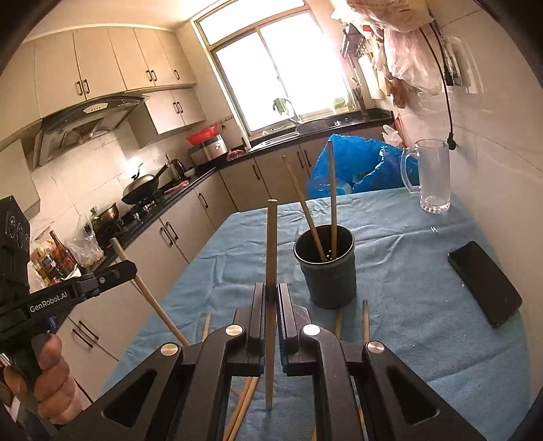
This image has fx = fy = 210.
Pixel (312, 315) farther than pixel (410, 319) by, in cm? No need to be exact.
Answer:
8 cm.
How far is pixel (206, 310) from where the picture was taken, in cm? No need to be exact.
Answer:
37 cm.
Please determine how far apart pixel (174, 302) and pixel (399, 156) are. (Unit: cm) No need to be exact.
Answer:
83 cm.
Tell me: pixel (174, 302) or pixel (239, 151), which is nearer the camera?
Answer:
Pixel (174, 302).
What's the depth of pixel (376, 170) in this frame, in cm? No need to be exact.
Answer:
54 cm.
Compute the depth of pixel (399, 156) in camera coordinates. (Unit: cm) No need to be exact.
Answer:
60 cm.
